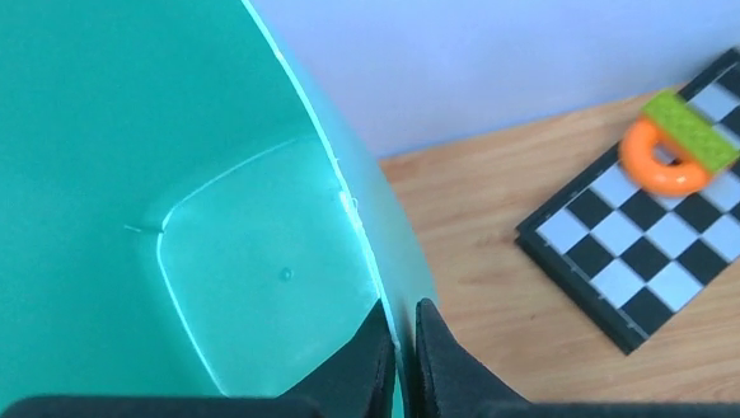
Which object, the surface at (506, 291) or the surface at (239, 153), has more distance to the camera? the surface at (506, 291)
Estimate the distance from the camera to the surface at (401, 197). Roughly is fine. 0.62 m
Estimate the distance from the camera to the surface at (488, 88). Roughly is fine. 0.56 m
